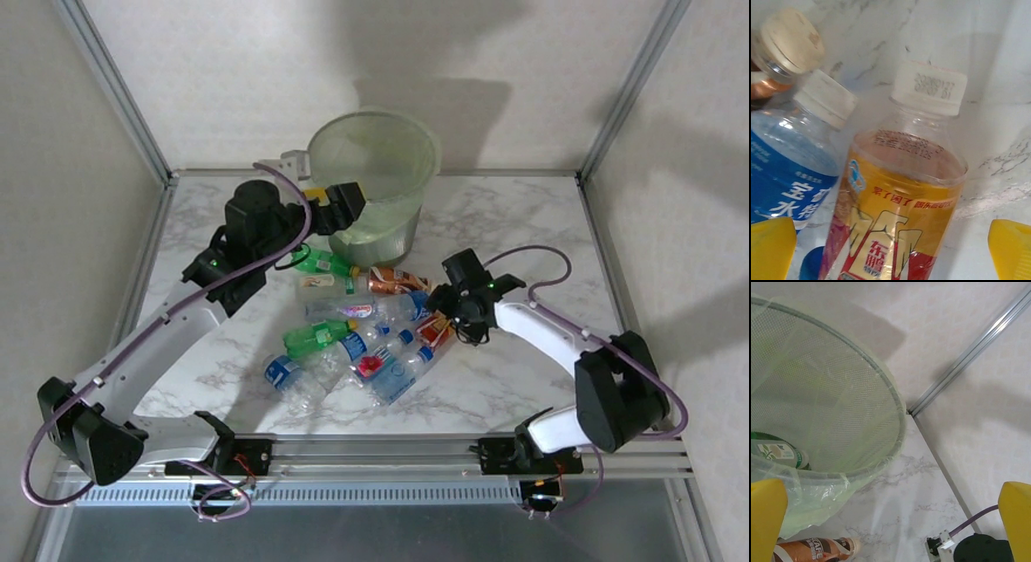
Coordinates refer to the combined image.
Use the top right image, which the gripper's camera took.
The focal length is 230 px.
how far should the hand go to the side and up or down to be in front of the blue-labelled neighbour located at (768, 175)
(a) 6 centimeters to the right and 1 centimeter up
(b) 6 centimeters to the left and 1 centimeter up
(b)
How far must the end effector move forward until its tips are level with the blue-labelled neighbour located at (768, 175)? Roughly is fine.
2 centimeters
